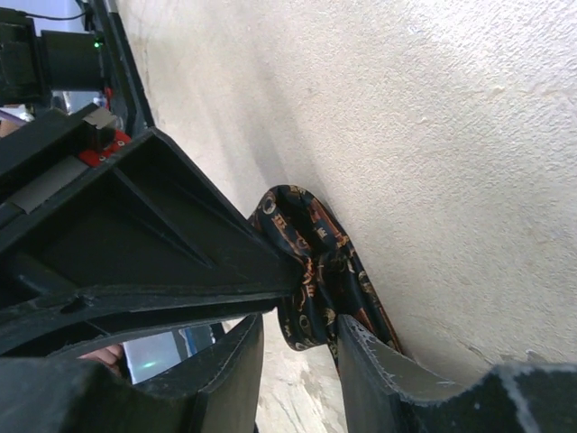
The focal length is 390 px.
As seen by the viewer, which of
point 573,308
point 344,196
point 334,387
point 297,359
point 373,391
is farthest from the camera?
point 297,359

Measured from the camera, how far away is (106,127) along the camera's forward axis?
138mm

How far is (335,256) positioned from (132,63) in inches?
14.55

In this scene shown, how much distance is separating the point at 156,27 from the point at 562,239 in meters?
0.339

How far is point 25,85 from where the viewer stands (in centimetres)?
39.9

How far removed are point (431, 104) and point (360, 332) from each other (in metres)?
0.072

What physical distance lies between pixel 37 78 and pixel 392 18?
0.414 m

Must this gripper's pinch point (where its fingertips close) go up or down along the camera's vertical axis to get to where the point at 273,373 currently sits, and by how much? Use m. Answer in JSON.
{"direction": "down", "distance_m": 0.062}

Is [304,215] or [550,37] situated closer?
[550,37]

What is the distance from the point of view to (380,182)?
14.1 centimetres

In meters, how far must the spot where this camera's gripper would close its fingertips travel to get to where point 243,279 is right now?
0.025

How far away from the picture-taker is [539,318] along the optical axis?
10.0 cm

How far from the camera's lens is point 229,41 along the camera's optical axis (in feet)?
0.733

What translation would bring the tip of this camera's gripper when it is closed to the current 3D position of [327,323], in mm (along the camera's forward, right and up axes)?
(10, 12, -5)

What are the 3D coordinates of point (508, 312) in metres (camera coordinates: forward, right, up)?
(0.107, 0.062, -0.027)

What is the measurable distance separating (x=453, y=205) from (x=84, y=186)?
0.113 meters

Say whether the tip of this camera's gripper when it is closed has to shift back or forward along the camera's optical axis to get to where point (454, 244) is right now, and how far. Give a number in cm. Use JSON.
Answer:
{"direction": "back", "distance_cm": 2.7}

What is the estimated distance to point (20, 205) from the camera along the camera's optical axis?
0.120 m

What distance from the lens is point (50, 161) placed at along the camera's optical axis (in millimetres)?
130

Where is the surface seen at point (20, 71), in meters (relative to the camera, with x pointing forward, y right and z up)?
(0.392, -0.263, 0.142)

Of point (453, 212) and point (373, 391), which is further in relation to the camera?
point (453, 212)

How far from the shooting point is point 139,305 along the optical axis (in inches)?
4.95

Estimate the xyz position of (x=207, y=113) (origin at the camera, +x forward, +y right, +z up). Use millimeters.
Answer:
(268, -54, 70)

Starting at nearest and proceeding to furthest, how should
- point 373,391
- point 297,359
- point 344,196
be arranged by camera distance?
point 373,391 < point 344,196 < point 297,359

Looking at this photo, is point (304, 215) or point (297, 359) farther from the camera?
point (297, 359)

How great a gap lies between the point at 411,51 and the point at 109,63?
415 mm

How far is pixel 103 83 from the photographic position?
45.3 cm
